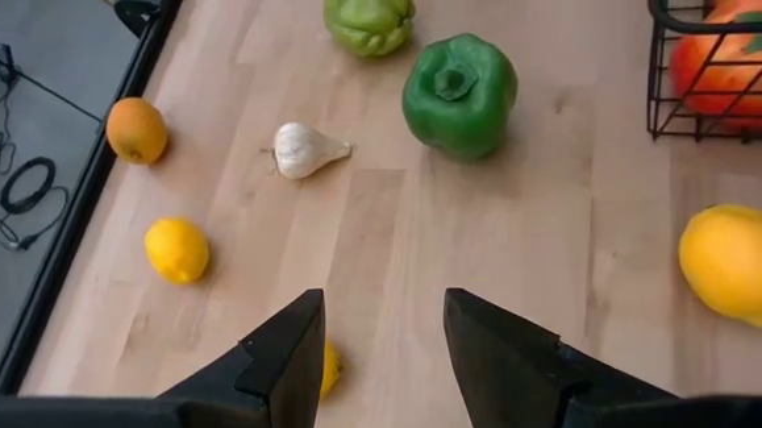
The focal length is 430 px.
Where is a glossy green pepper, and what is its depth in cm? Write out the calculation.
Location: (459, 92)
Opposite edges: (412, 72), (507, 117)
Span in pixels = √((507 - 412)² + (117 - 72)²) = 105 px
Actual span ≈ 7.4 cm
Depth = focal length · actual span / span in pixels = 430 · 7.4 / 105 = 30.3 cm
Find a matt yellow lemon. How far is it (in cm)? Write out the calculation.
Location: (719, 249)
Opposite edges: (720, 206), (720, 314)
Span in pixels = 314 - 206 = 108 px
Actual span ≈ 6.2 cm
Depth = focal length · actual span / span in pixels = 430 · 6.2 / 108 = 24.7 cm
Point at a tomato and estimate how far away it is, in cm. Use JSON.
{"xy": [725, 78], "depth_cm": 25.3}
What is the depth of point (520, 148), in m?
0.336
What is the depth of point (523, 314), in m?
0.292
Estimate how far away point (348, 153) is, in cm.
38.5
